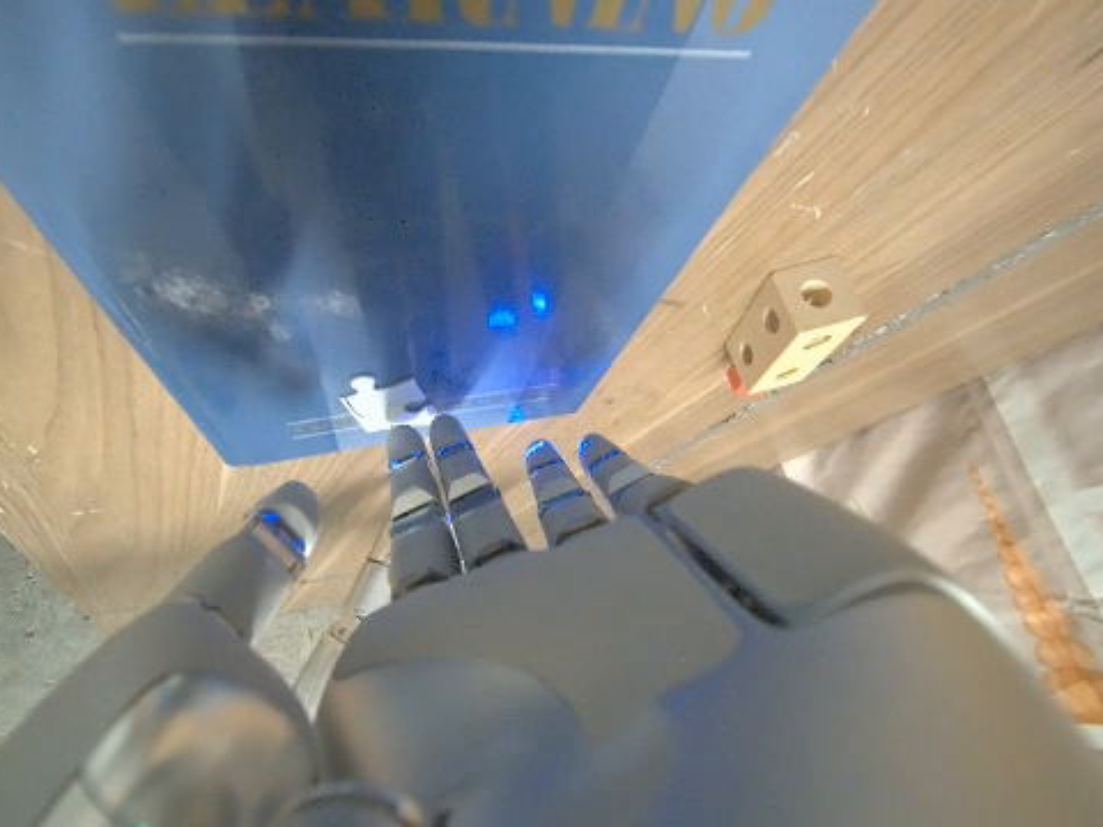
The wooden block at (x=805, y=313) is approximately 4.0 cm in width.
The wooden block at (x=805, y=313) sits 21.6 cm from the camera.
